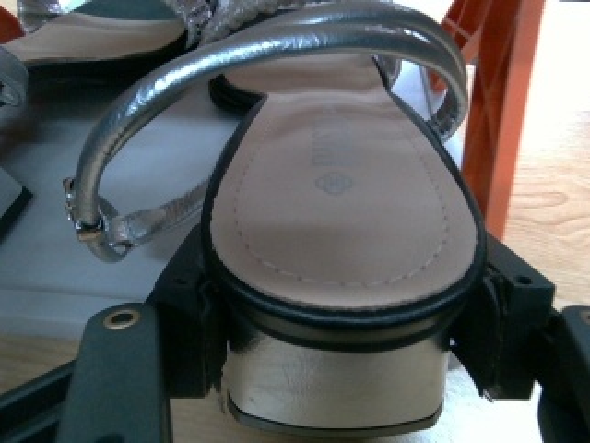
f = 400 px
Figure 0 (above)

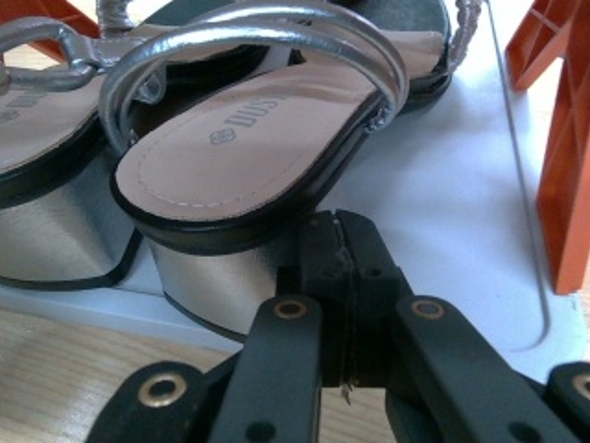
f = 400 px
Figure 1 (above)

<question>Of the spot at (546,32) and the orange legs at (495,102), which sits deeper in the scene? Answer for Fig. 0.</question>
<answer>The spot at (546,32).</answer>
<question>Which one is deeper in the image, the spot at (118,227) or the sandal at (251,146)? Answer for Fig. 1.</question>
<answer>The spot at (118,227).</answer>
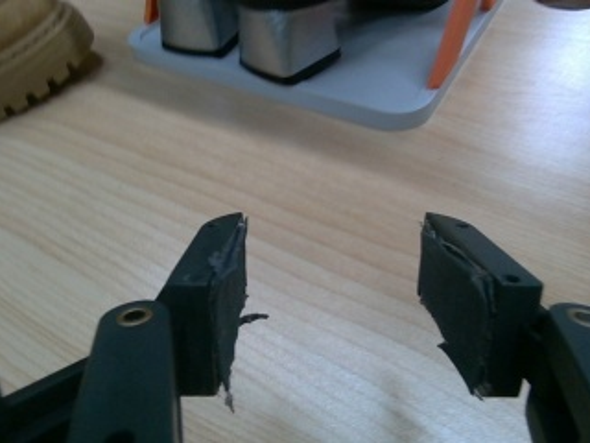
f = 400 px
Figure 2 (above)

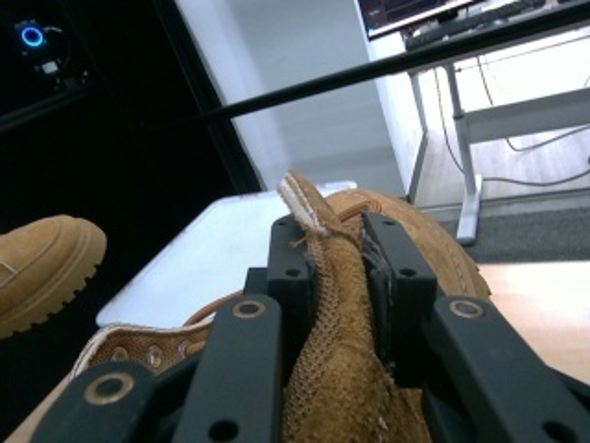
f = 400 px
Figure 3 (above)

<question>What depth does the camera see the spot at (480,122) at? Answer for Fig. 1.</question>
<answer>0.177 m.</answer>
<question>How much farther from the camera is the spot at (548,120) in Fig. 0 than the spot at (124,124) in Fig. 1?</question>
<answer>0.102 m.</answer>
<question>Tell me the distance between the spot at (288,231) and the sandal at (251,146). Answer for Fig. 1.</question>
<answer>0.020 m.</answer>
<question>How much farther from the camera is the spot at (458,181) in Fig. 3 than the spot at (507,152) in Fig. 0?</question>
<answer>1.813 m.</answer>
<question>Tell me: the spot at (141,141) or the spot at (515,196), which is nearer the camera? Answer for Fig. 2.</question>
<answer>The spot at (515,196).</answer>
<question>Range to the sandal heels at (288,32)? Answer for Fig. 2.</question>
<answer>0.225 m.</answer>
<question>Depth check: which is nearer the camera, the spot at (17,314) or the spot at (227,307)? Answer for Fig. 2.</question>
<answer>The spot at (227,307).</answer>
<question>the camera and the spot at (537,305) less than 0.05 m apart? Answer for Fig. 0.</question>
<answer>No.</answer>
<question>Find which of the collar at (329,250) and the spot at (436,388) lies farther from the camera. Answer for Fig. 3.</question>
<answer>The collar at (329,250).</answer>
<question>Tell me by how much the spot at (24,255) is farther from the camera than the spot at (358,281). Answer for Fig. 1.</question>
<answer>0.053 m.</answer>
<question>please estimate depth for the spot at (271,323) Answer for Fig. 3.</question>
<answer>0.069 m.</answer>
